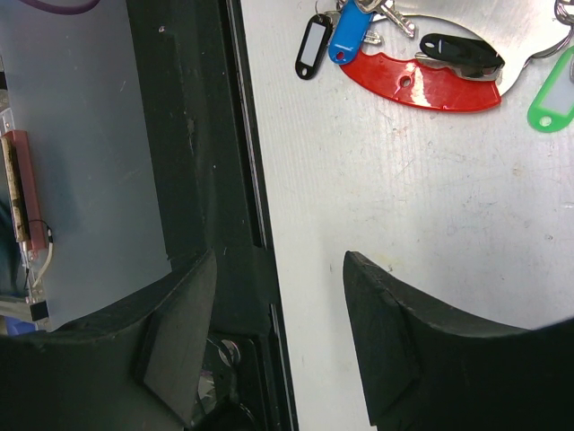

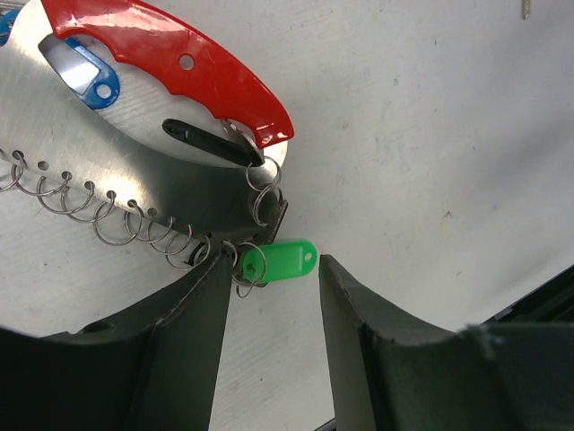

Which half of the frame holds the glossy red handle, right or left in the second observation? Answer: left
